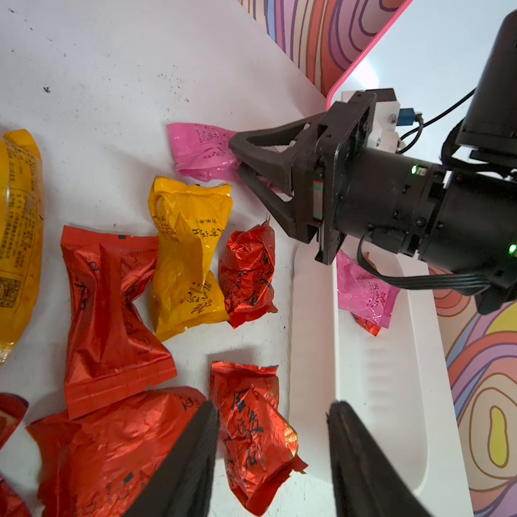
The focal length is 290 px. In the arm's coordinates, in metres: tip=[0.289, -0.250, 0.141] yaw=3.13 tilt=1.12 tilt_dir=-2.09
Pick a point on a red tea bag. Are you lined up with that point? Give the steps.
Red tea bag: pixel (258, 435)
Spot straight below the gripper: (145, 412)
Offset right in the image ≈ 0.075 m
Offset up in the image ≈ -0.015 m
Image right, in the arm's axes = (cos(yaw), sin(yaw)) = (cos(3.13), sin(3.13)) = (-1.000, 0.012)
Image up, in the arm's axes = (-sin(yaw), cos(yaw)) = (-0.012, -1.000)
Move = offset right × image right + offset up × image up = 0.075 × (-1.000, 0.012) + (-0.015) × (-0.012, -1.000) = (-0.075, 0.016) m
New position = tip + move = (0.289, -0.250) + (-0.075, 0.016) = (0.214, -0.234) m
Length of the move = √((-0.075)² + 0.016²) = 0.077 m
Lined up (within 0.02 m)? 0.077 ≥ 0.02, so no
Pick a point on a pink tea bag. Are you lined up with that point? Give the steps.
Pink tea bag: pixel (367, 297)
Spot straight below the gripper: (145, 412)
Offset right in the image ≈ 0.221 m
Offset up in the image ≈ 0.103 m
Image right, in the arm's axes = (cos(yaw), sin(yaw)) = (cos(3.13), sin(3.13)) = (-1.000, 0.012)
Image up, in the arm's axes = (-sin(yaw), cos(yaw)) = (-0.012, -1.000)
Move = offset right × image right + offset up × image up = 0.221 × (-1.000, 0.012) + 0.103 × (-0.012, -1.000) = (-0.222, -0.100) m
New position = tip + move = (0.289, -0.250) + (-0.222, -0.100) = (0.067, -0.350) m
Length of the move = √((-0.222)² + (-0.100)²) = 0.243 m
Lined up (within 0.02 m)? 0.243 ≥ 0.02, so no
